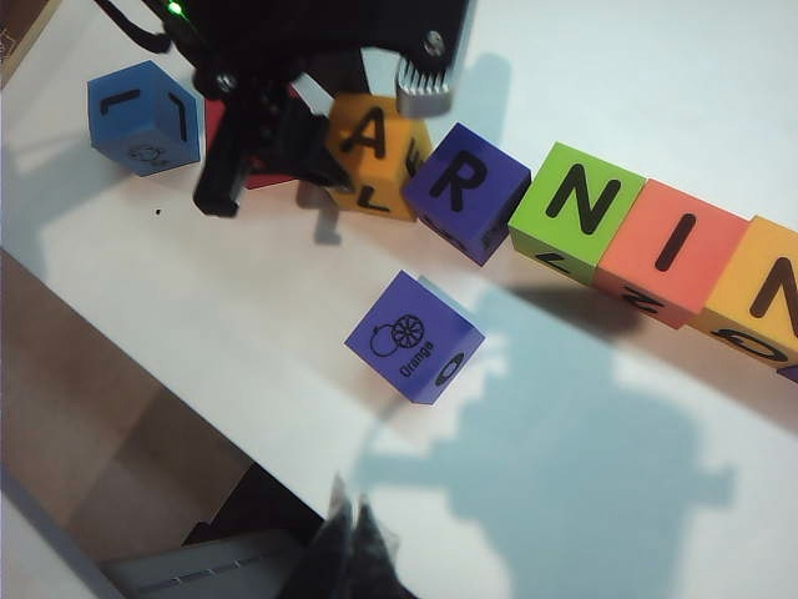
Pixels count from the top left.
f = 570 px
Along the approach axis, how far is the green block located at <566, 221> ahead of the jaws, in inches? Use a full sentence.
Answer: Counting only the direction the gripper points, the green block located at <566, 221> is ahead of the jaw tips by 8 inches.
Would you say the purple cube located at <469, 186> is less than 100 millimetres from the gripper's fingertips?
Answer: no
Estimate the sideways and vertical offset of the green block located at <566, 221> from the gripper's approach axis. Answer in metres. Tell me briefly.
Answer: Move 0.09 metres right and 0.04 metres down.
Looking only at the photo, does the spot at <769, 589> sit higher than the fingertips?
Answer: No.
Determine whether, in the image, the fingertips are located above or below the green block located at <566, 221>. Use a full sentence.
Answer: In the image, the fingertips are below the green block located at <566, 221>.
